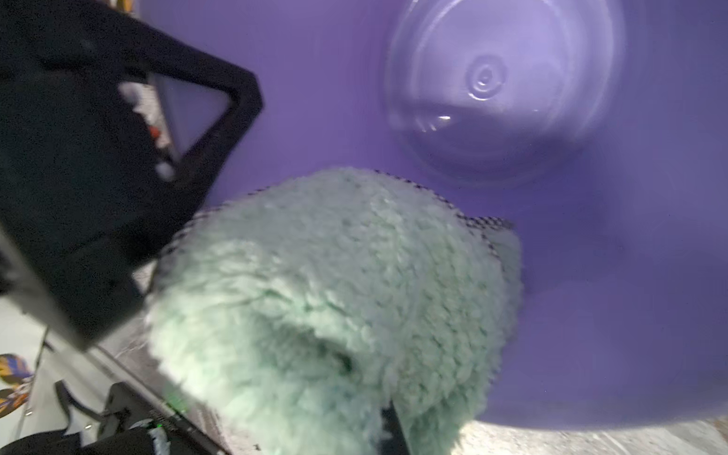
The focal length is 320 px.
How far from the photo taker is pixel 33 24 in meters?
0.074

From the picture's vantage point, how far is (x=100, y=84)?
3.43 inches

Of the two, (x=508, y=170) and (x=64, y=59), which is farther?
(x=508, y=170)

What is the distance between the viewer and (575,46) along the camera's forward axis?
0.170 metres

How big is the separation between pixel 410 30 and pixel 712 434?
0.285 metres

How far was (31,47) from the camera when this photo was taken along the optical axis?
7.4cm

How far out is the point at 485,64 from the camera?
0.629 ft

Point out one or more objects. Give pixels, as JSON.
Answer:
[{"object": "purple bucket", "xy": [614, 242]}]

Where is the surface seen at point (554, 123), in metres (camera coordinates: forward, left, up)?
(0.180, -0.111, 0.057)

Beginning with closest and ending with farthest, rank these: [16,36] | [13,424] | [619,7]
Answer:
1. [16,36]
2. [619,7]
3. [13,424]

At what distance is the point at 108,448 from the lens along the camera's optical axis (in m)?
0.315

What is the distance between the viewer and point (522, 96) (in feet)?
0.612

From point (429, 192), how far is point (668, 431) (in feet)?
0.700

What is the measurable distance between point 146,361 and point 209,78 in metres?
0.403

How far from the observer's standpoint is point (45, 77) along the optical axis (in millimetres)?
76

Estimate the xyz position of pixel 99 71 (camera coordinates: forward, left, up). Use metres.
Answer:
(0.087, 0.072, 0.040)
